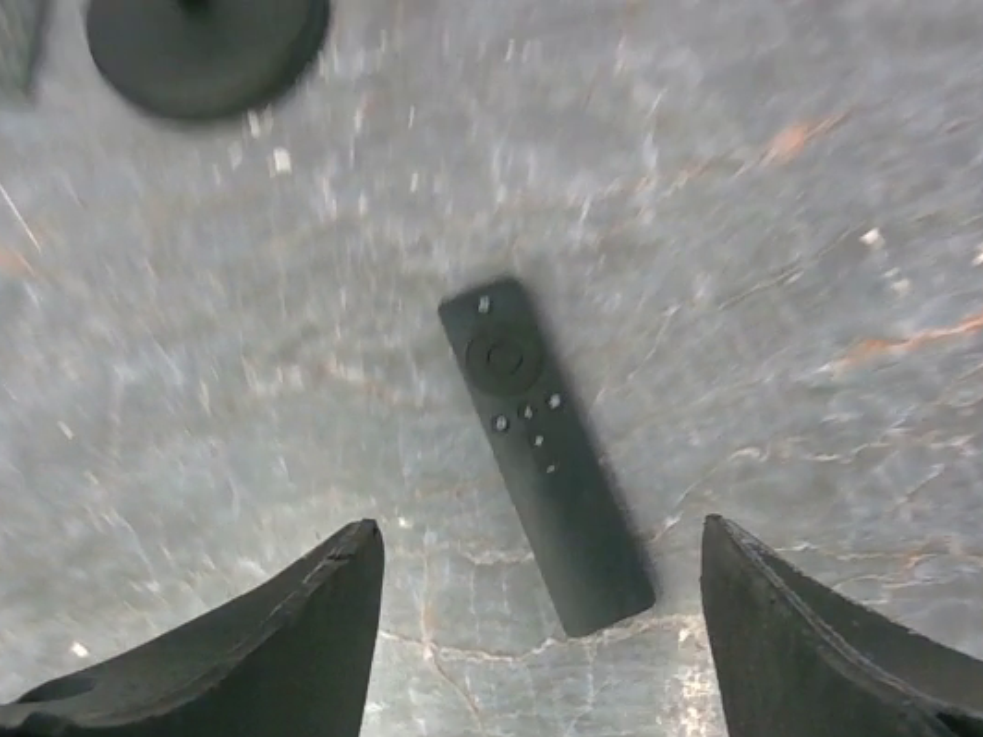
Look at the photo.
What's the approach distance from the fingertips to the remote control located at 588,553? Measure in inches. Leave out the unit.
3.4

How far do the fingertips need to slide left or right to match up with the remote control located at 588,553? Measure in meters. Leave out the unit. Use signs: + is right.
0.017

